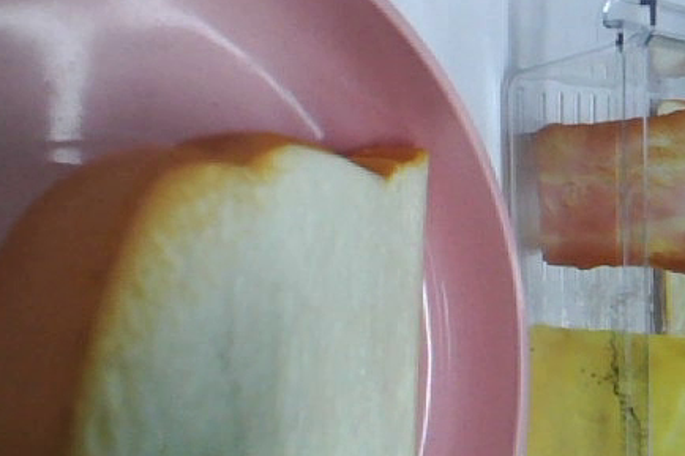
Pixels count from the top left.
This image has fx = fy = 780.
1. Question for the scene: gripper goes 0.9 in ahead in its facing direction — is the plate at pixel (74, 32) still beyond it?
yes
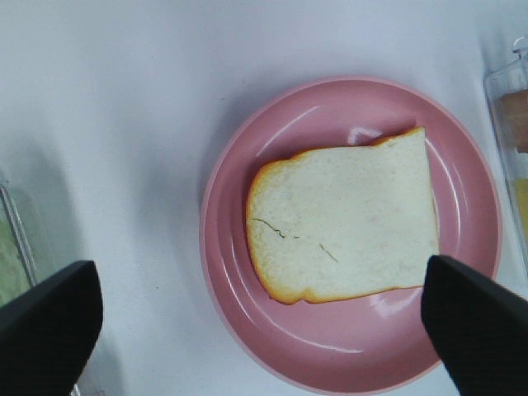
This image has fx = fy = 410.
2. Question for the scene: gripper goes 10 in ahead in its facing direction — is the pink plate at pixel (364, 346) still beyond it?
no
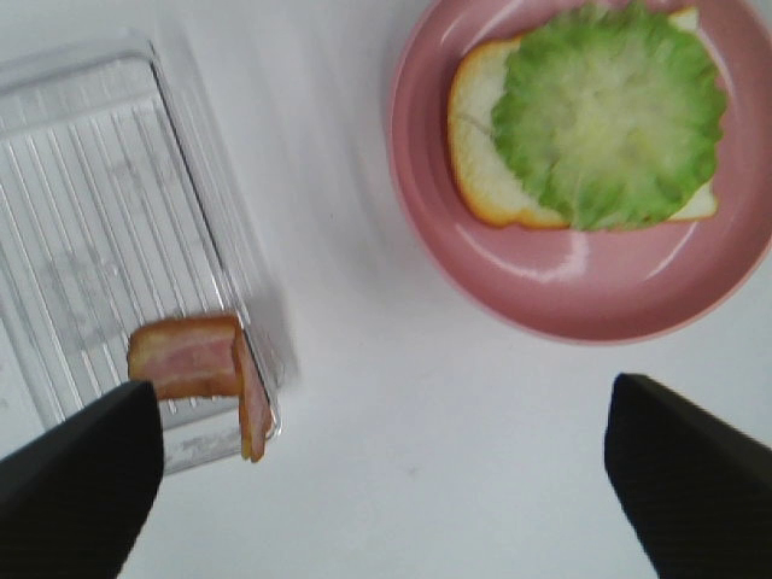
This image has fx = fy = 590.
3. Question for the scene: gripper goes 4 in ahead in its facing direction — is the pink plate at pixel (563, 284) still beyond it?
yes
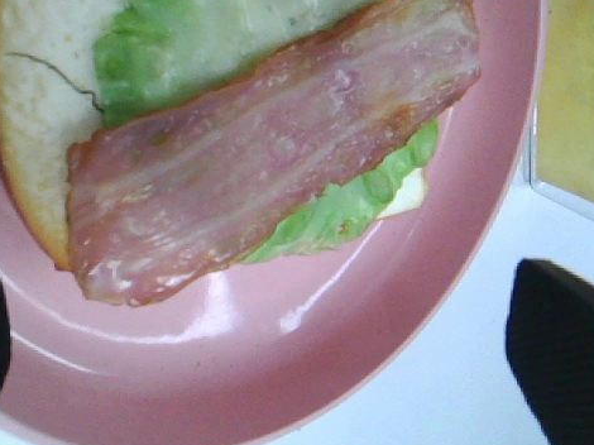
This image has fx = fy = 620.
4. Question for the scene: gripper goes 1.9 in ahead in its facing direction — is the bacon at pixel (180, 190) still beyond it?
no
